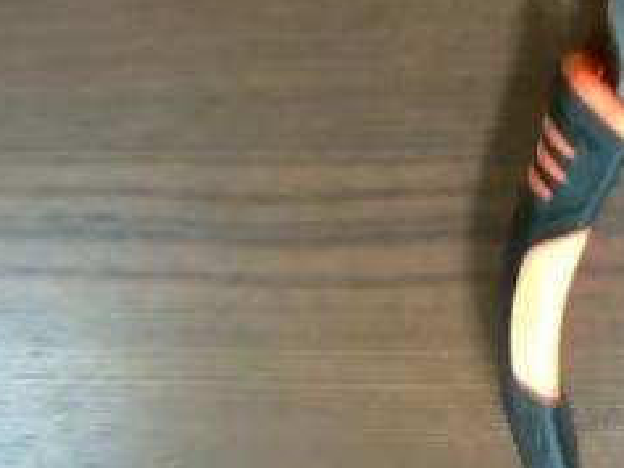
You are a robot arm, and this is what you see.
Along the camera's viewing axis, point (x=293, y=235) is 18.2 cm out.
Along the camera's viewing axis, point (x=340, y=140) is 16.9 cm out.
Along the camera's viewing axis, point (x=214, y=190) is 18.3 cm out.
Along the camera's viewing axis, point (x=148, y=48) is 17.2 cm out.
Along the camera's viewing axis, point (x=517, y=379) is 16.6 cm out.
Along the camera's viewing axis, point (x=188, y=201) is 18.6 cm out.
